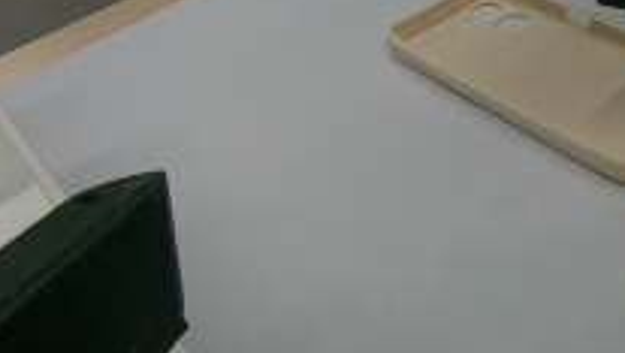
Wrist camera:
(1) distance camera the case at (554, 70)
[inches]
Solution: Approximately 12 in.
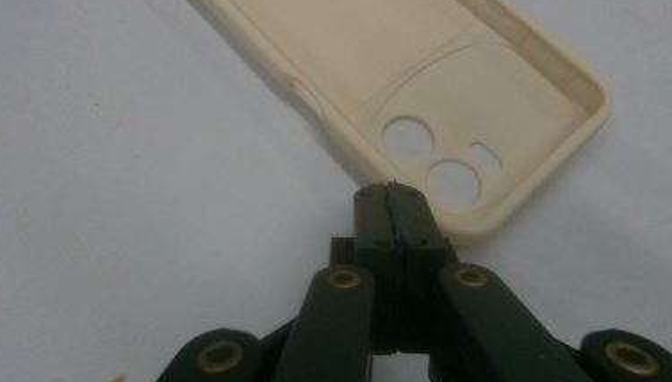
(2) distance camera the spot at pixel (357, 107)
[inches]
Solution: Approximately 5 in.
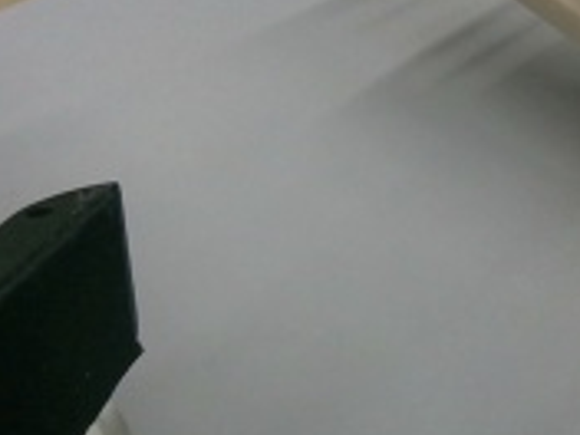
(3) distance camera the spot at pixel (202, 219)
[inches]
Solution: Approximately 11 in.
